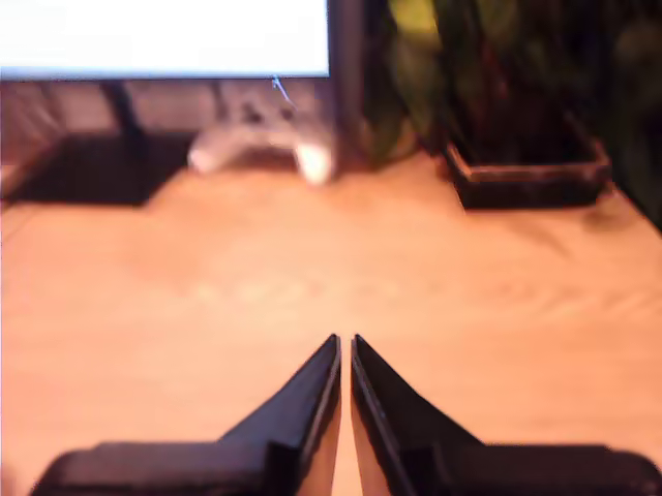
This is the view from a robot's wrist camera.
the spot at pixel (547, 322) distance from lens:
29.8 centimetres
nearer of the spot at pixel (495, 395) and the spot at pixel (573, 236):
the spot at pixel (495, 395)
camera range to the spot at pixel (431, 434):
8.1 centimetres
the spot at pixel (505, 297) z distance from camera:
31.9 centimetres
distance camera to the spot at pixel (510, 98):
42.2 centimetres
